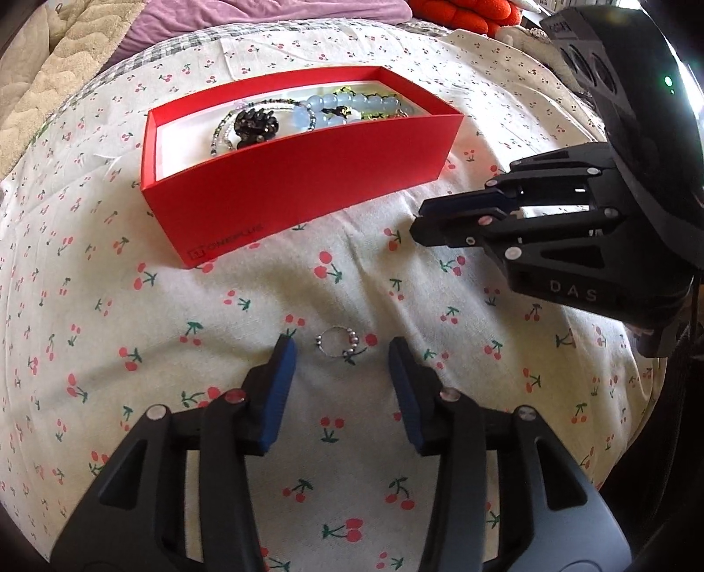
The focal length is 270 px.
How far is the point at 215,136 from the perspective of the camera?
128mm

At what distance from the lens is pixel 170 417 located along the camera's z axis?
64 millimetres

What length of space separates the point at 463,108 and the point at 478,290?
0.670ft

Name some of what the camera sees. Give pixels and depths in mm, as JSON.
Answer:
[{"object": "red box", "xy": [304, 185], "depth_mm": 125}, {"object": "cherry-print bedspread", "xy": [131, 273], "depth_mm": 111}]

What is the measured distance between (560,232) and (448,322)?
0.231 ft

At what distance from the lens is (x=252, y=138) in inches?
4.78

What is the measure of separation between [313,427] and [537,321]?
13.1 centimetres

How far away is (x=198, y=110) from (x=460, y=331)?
204 millimetres

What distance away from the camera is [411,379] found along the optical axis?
86mm

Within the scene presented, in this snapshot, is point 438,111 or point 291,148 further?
point 438,111

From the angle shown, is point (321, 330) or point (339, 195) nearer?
point (321, 330)

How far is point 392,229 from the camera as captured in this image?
153 mm

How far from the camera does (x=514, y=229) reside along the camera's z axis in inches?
3.78

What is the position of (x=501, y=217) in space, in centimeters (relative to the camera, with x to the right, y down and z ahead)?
(7.7, -2.9, 11.1)

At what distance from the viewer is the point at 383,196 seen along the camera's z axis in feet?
0.541

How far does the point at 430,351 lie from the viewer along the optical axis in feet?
0.388

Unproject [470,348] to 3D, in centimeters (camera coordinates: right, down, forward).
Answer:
(6.4, 3.5, 12.0)
